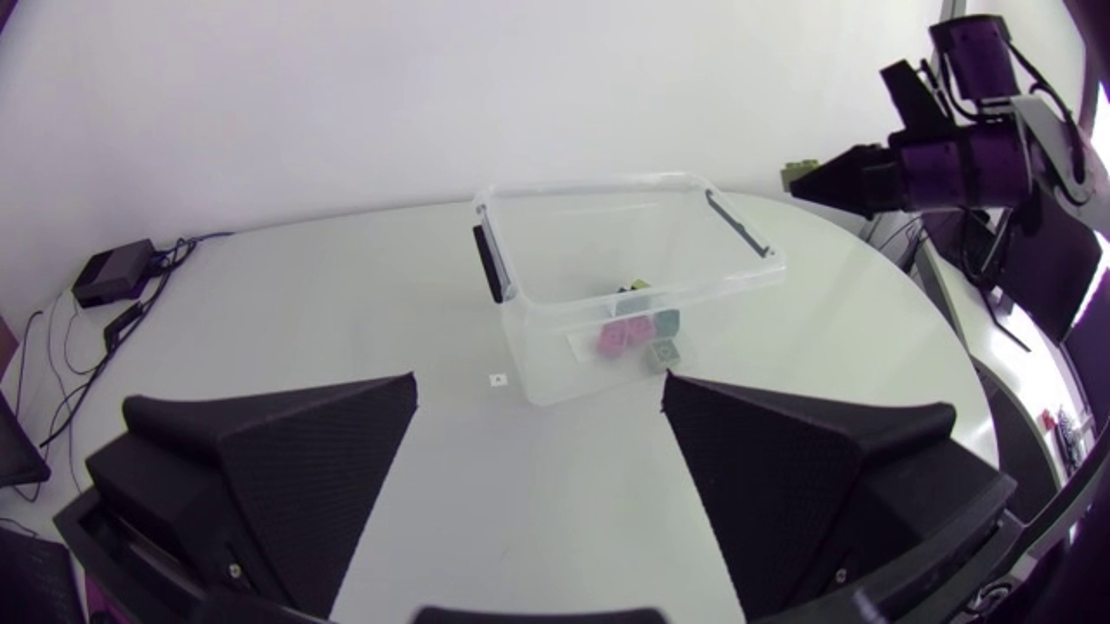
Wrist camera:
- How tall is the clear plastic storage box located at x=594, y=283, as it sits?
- It stands 17.6 centimetres high.
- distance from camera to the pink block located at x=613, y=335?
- Approximately 32.5 centimetres.
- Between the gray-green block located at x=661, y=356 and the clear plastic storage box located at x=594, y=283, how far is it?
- The distance is about 14.3 centimetres.
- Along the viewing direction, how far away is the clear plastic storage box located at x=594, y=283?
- Approximately 51.0 centimetres.
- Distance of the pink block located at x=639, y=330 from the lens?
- Its depth is about 33.3 centimetres.
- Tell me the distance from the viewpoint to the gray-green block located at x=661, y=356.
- I'd estimate 40.7 centimetres.
